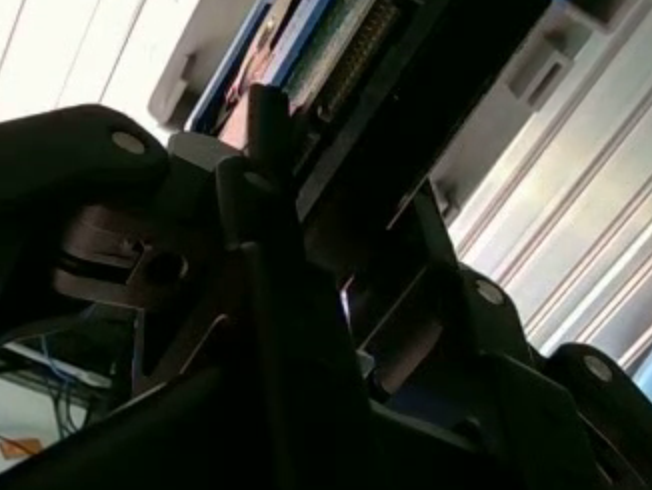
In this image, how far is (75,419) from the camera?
150.5cm

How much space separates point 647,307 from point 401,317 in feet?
1.633

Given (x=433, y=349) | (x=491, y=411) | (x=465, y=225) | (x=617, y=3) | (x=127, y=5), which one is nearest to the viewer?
(x=491, y=411)

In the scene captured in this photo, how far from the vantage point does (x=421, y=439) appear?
3.53 inches

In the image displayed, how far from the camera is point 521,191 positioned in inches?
20.58

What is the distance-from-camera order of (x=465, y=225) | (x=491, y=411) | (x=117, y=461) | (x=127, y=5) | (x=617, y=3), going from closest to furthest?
1. (x=117, y=461)
2. (x=491, y=411)
3. (x=617, y=3)
4. (x=127, y=5)
5. (x=465, y=225)

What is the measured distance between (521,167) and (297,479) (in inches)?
18.33

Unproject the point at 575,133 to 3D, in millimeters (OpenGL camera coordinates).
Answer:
(154, 70, -503)

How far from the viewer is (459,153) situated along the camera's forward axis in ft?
1.628

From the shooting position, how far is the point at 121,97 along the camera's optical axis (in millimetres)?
479

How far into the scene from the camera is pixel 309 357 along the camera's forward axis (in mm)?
85

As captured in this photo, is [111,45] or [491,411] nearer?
[491,411]

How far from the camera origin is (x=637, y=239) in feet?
1.788

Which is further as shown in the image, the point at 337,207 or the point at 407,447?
the point at 337,207

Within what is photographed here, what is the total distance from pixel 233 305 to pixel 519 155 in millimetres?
440

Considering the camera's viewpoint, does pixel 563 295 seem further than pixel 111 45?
Yes

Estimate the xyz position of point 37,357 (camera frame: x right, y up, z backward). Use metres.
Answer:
(-0.491, -0.190, -1.316)

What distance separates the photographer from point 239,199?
0.350 feet

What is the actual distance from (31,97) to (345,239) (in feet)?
1.320

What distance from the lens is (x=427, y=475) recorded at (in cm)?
8.5

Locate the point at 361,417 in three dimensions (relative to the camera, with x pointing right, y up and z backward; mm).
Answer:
(3, -17, -82)

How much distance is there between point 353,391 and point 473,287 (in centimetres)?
4.5

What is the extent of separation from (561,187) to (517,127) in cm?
5.8
